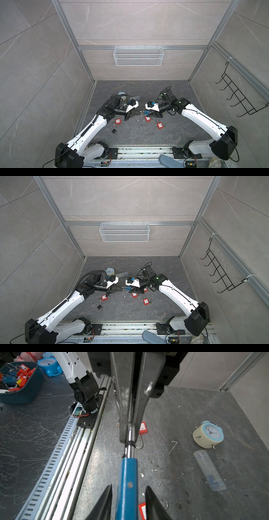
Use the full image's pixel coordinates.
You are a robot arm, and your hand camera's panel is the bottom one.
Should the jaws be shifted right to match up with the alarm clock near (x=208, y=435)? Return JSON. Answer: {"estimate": true}
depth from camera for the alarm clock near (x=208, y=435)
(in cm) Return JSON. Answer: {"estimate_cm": 34.7}
